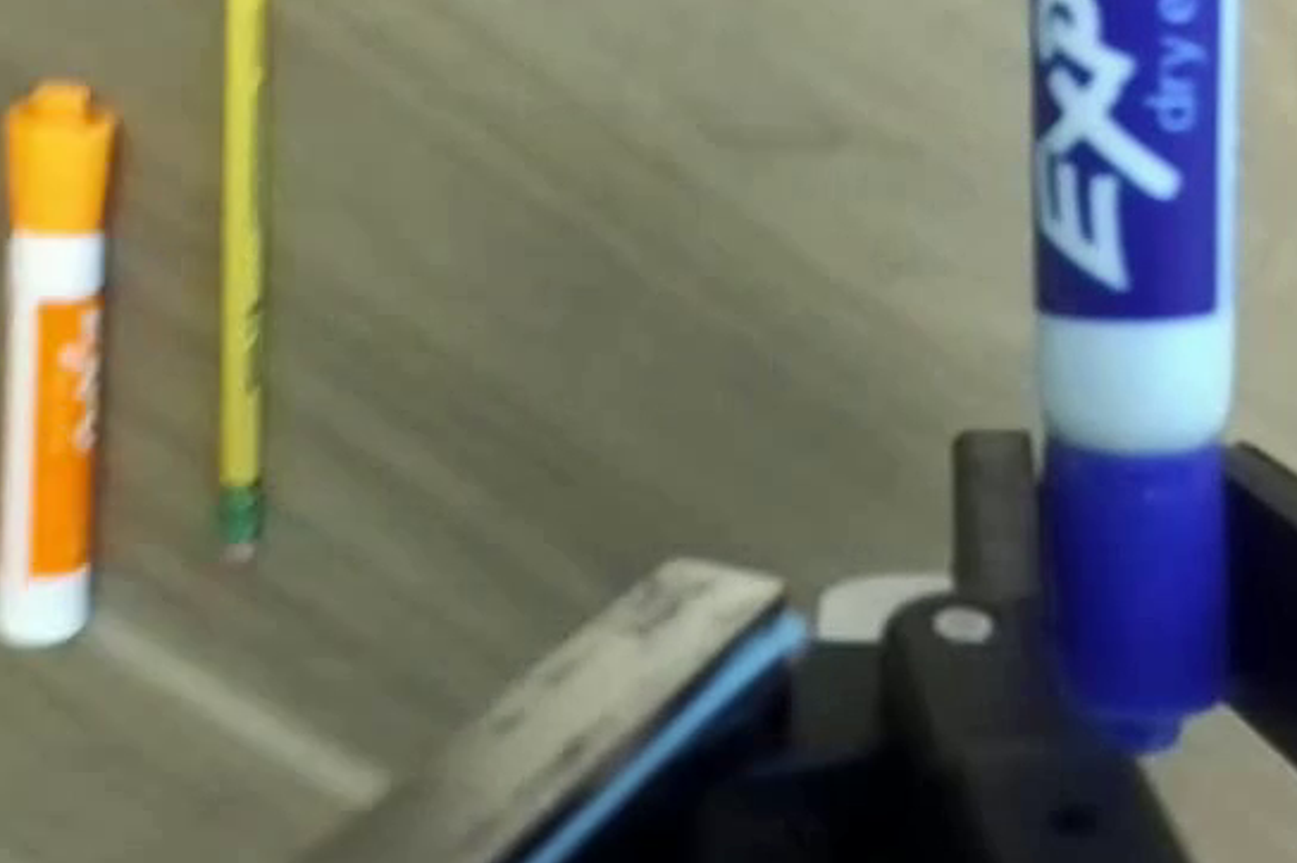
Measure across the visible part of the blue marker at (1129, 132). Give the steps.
Actual size ≈ 1.7 cm
Edges: (1035, 132), (1233, 132)
Size in pixels = 1233 - 1035 = 198 px
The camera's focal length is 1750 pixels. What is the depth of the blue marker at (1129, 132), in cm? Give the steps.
Depth = focal length × actual size / size in pixels = 1750 × 1.7 / 198 = 15.0 cm
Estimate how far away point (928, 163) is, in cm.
34.7
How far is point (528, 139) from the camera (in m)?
0.34
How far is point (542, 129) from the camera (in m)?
0.34
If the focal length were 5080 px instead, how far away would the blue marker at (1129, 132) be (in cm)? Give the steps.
Depth = focal length × actual size / size in pixels = 5080 × 1.7 / 198 = 43.6 cm
